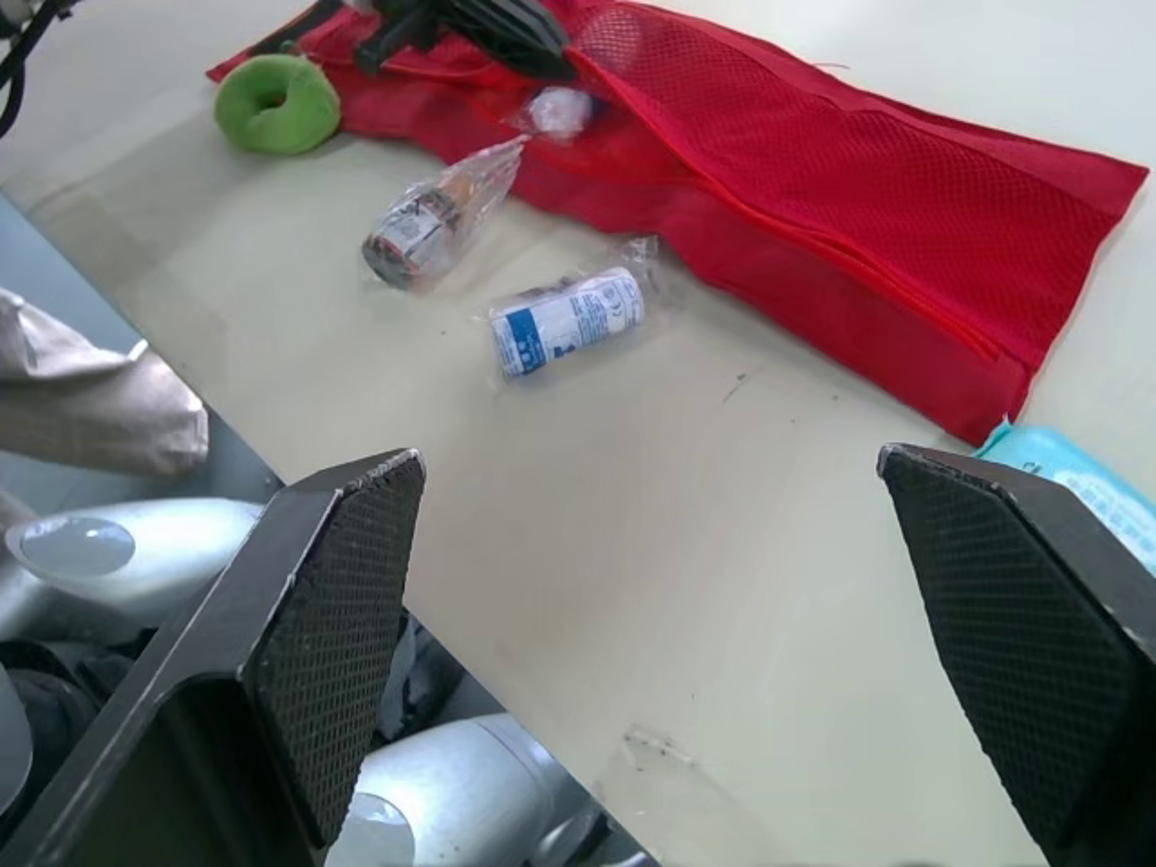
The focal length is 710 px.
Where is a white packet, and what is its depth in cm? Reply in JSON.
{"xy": [419, 239], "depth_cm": 33.7}
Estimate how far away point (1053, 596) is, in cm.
6.5
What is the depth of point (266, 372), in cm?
31.0
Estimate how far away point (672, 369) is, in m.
0.296
